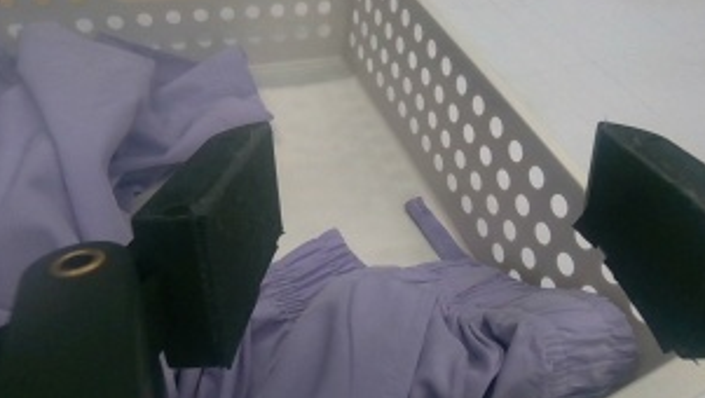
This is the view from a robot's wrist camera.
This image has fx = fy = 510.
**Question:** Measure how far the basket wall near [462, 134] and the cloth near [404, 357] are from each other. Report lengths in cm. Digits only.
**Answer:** 11.9

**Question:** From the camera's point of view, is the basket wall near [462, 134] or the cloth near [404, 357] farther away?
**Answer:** basket wall

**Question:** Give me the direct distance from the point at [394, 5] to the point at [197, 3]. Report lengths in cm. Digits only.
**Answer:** 11.3

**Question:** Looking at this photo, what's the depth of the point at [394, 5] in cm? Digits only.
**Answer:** 26.9

